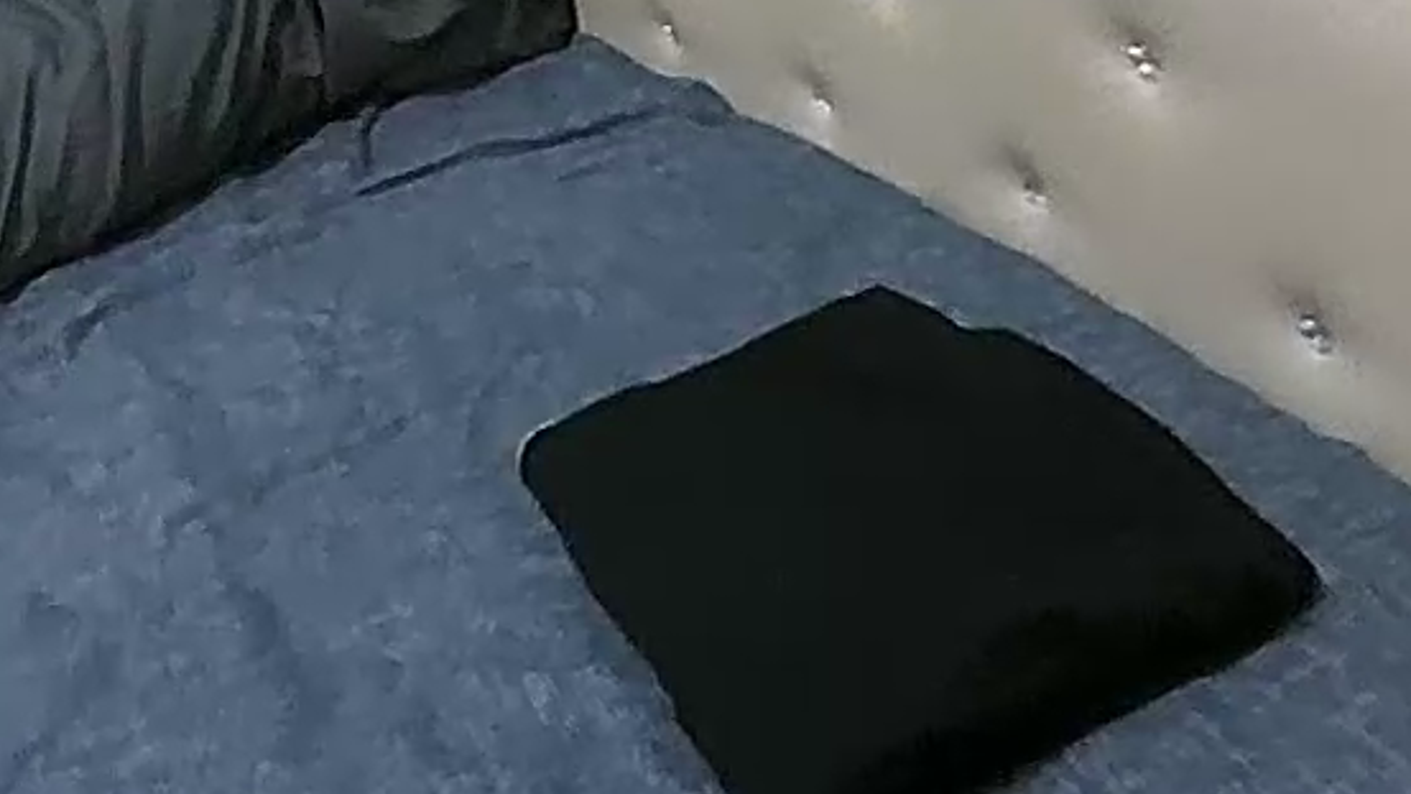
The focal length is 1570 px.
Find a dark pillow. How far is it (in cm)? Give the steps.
Position in the image: (884, 547)
Edge pixels: (651, 670), (1138, 412)
Size in the image = sqrt((1138 - 651)^2 + (670 - 412)^2) = 551 px
Actual size ≈ 22.0 cm
Distance from the camera = focal length * actual size / size in the image = 1570 * 22.0 / 551 = 62.7 cm
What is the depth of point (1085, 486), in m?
0.564
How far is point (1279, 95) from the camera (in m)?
0.561
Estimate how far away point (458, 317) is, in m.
0.957
